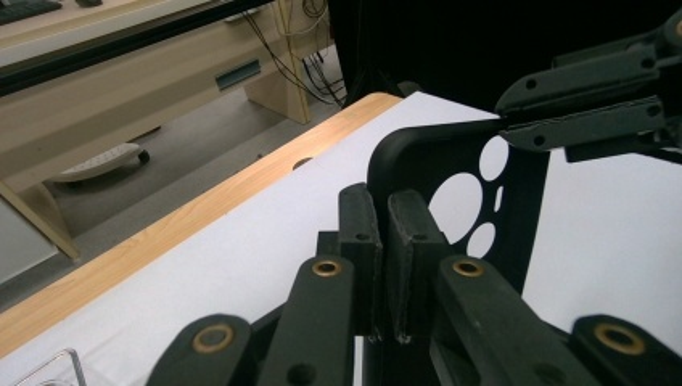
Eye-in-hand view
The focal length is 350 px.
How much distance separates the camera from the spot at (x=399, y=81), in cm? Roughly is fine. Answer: roughly 160cm
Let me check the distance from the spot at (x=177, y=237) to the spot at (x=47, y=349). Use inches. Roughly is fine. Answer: roughly 7in
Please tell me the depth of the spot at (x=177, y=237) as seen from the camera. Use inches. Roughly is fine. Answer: roughly 18in
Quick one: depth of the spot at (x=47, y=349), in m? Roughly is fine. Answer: roughly 0.35m
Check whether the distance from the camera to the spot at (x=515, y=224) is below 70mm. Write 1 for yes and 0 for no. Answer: 0
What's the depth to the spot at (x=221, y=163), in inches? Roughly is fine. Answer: roughly 67in
